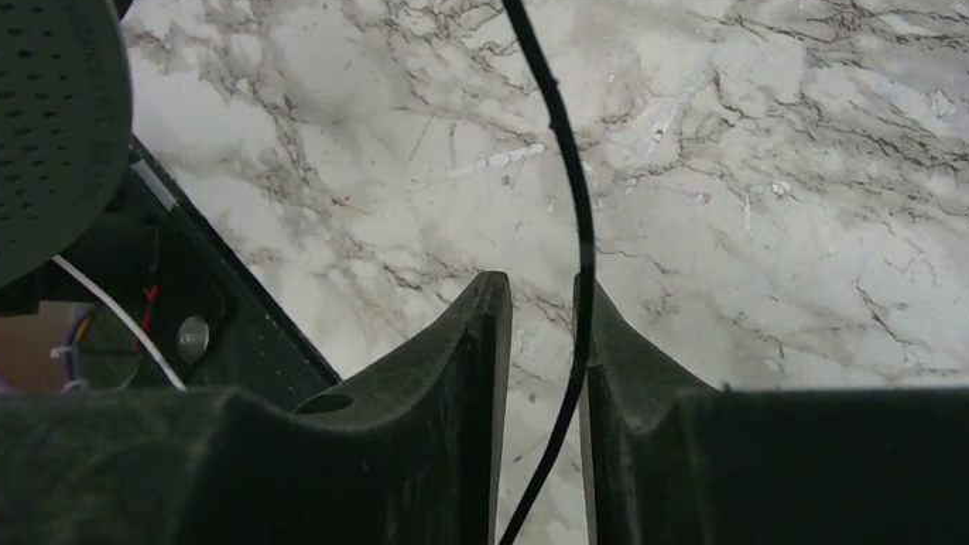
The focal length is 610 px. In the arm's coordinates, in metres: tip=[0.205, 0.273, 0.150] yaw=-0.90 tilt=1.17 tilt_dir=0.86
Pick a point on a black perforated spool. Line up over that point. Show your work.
Black perforated spool: at (44, 72)
Where the gripper would land: (682, 324)
Error right in the picture ≈ -0.042 m
Error up in the picture ≈ 0.026 m
Picture right, in the arm's axes = (cos(yaw), sin(yaw)) = (cos(-0.90), sin(-0.90)) = (0.622, -0.783)
Picture up, in the arm's axes = (-sin(yaw), cos(yaw)) = (0.783, 0.622)
Move = error right × picture right + error up × picture up = -0.042 × (0.622, -0.783) + 0.026 × (0.783, 0.622) = (-0.006, 0.049) m
Target = tip + move = (0.205, 0.273) + (-0.006, 0.049) = (0.199, 0.322) m
Distance to move = √((-0.006)² + 0.049²) = 0.049 m
Lined up already (within 0.02 m)? 0.049 ≥ 0.02, so no
